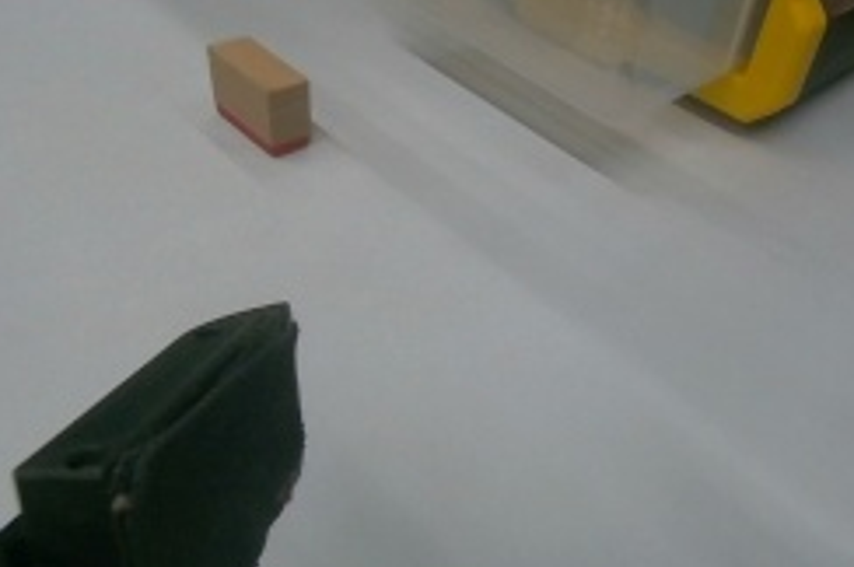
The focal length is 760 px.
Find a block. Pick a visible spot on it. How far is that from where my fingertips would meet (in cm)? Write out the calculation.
Where the fingertips would meet: pixel (604, 347), depth ≈ 11.2 cm
Block: pixel (260, 85), depth ≈ 23.0 cm
Forward = object depth − fingertip depth = 23.0 − 11.2 = 11.8 cm
Right of the fingertips ≈ -9.5 cm
Down from the fingertips ≈ -7.2 cm
Total distance = √(forward² + right² + down²) = √(11.8² + (-9.5)² + (-7.2)²) = 16.8 cm
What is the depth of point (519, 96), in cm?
30.0
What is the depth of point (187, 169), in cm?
23.5
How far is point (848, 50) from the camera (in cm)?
31.2
